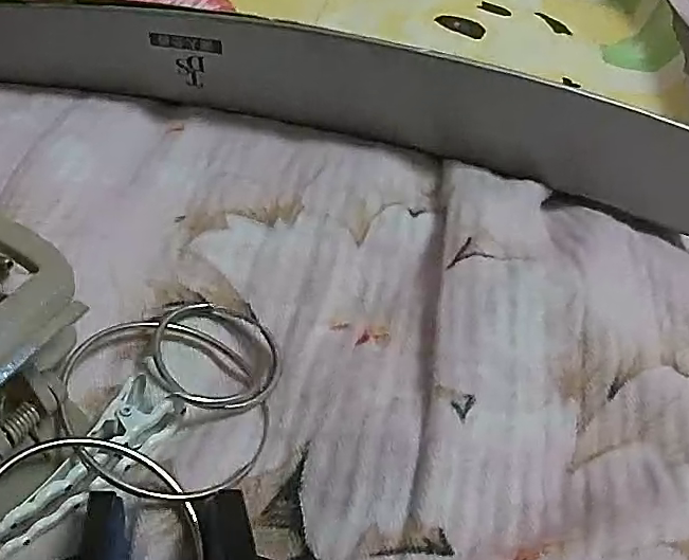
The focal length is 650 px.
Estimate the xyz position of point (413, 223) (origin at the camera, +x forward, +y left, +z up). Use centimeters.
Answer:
(16.7, -1.8, 1.4)

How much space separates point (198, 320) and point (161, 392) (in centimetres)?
2.1

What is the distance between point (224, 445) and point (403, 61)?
0.371 feet

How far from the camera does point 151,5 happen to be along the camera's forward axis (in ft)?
0.57

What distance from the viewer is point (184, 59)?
18.5cm

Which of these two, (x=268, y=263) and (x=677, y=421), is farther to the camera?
(x=268, y=263)

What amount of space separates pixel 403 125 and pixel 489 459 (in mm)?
103

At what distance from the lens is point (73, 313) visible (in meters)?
0.12

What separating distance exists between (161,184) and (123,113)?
1.48 inches

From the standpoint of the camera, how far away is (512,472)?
11.9 centimetres

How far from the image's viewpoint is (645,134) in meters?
0.17

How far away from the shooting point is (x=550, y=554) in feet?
0.32

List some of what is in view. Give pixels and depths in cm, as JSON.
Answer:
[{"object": "white clip", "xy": [46, 511], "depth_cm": 9.9}, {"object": "blanket", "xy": [628, 427], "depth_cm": 12.7}]

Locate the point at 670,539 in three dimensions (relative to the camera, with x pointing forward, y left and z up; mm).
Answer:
(100, -62, -42)

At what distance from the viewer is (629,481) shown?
0.12 meters

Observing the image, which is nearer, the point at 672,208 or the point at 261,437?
the point at 261,437

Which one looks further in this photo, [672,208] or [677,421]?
[672,208]

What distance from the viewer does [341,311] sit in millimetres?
148
